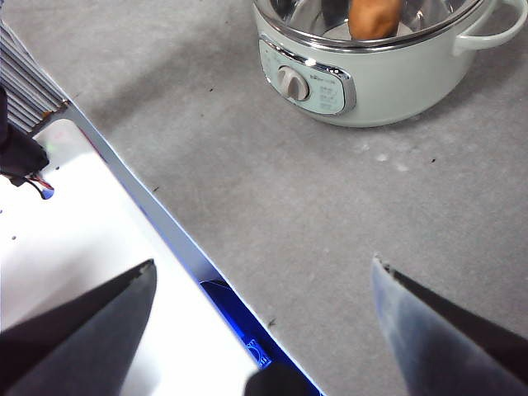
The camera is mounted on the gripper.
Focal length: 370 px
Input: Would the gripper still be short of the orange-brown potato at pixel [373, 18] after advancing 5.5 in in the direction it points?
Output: yes
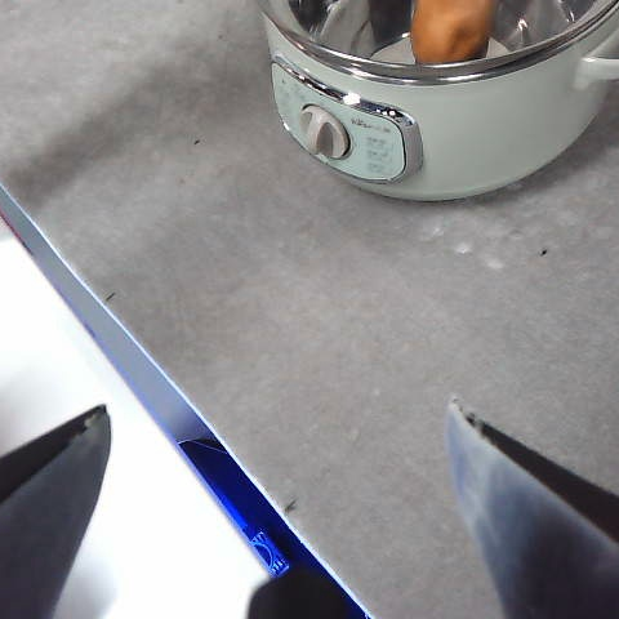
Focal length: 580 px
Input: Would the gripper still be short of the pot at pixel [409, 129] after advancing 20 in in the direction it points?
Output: no
